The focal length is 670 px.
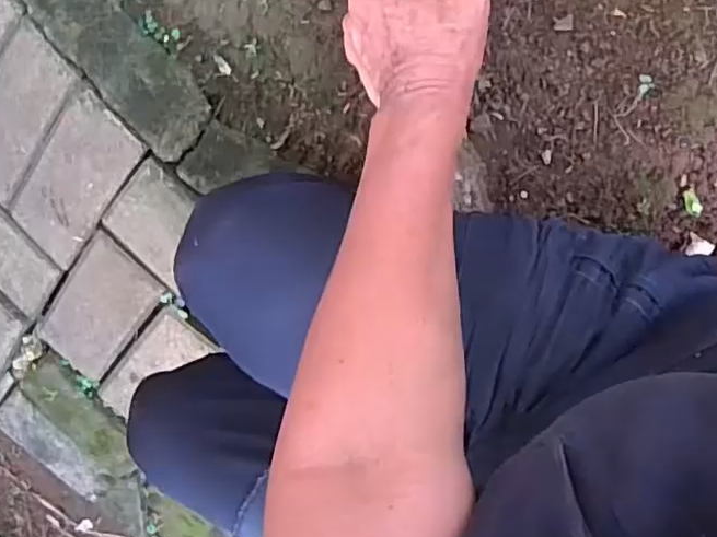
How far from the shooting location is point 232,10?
678 mm

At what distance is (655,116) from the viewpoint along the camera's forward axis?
1.596 feet

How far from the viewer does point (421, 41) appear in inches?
14.26

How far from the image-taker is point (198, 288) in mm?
449

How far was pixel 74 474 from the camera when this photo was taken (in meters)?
0.938

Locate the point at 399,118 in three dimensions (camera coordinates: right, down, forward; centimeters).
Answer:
(2.1, -8.2, 36.1)

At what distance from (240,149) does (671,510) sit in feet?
1.907

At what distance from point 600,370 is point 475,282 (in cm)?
9.1

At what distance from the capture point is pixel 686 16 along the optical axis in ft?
1.436

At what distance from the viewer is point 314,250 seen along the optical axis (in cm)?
39.8

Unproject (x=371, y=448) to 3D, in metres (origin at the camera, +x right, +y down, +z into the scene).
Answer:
(0.003, 0.070, 0.257)

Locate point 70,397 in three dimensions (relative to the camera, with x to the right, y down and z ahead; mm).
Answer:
(-408, 174, 859)

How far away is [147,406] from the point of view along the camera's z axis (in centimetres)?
54.9

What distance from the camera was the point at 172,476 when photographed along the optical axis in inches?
21.23
